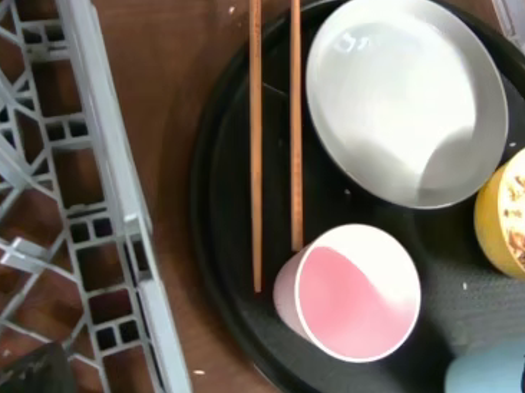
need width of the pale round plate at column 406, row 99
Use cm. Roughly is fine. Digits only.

19

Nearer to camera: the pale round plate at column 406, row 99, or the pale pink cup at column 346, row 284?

pale pink cup

